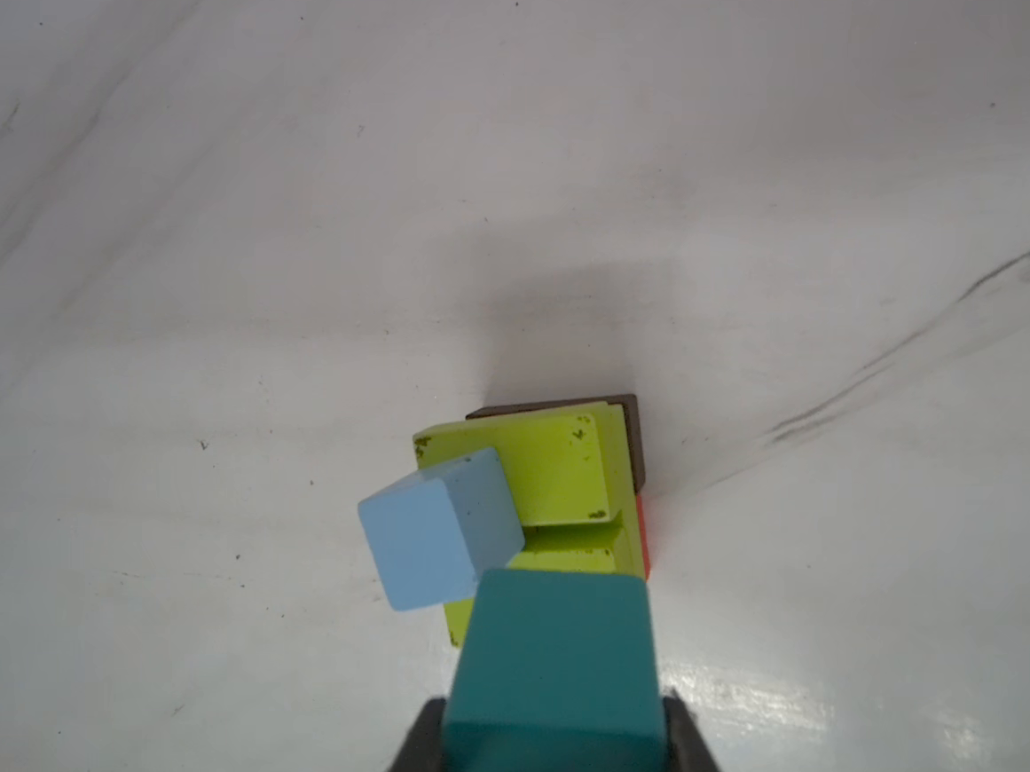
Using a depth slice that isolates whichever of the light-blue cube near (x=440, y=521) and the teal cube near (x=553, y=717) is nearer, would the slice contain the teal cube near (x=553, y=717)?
yes
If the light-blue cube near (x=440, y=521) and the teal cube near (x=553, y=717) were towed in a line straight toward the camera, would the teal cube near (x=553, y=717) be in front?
yes
